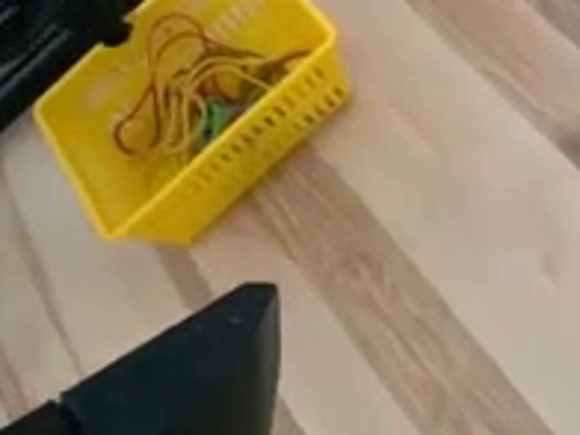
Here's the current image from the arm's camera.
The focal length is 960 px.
### What's the distance to point (x=72, y=297) from the camera position?
approximately 55.7 centimeters

### From where this photo was taken, how far away is point (x=143, y=128)?
approximately 56.5 centimeters

### From where this photo was taken, how far away is point (x=223, y=149)?
approximately 47.3 centimeters

### i need the depth for point (x=146, y=22)
approximately 53.4 centimeters

